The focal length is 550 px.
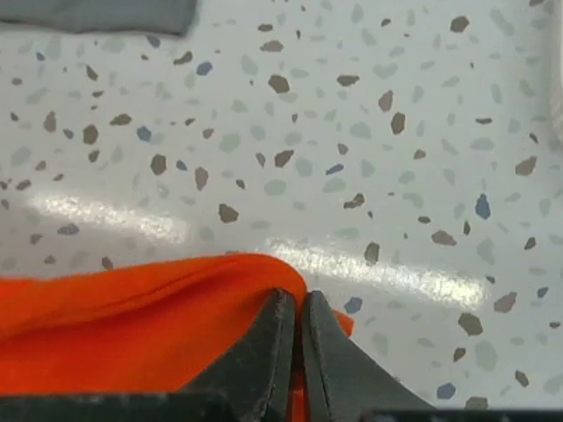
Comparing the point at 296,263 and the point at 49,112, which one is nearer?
the point at 296,263

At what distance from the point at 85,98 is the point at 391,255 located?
311mm

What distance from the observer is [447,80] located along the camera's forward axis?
491 mm

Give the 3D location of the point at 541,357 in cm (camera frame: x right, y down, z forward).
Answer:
(21.0, 11.8, 42.8)

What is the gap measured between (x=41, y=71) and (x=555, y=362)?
0.52 m

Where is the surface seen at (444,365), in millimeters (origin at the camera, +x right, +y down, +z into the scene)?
(132, 125, 433)

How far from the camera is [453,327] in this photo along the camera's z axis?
17.31 inches

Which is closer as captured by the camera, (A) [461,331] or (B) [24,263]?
(A) [461,331]

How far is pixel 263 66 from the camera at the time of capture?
509 millimetres

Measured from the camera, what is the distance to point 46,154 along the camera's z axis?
0.51 m

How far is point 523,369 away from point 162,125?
14.62 inches

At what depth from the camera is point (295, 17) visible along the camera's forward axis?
20.39 inches

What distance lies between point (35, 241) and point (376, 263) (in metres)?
0.30

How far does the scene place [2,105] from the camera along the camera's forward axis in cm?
52.1

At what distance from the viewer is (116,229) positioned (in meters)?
0.48

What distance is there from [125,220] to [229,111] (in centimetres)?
13.4

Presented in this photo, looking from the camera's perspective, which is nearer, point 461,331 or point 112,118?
point 461,331

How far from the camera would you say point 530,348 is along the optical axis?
16.95 inches

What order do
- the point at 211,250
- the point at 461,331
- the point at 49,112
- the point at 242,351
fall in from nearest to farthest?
the point at 242,351 → the point at 461,331 → the point at 211,250 → the point at 49,112

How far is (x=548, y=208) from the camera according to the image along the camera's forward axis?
1.496 ft

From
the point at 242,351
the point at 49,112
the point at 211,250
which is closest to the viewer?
the point at 242,351

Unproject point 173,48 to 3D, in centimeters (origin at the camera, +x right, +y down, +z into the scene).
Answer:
(-9.9, -15.1, 52.1)

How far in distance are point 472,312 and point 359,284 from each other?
9.5 cm
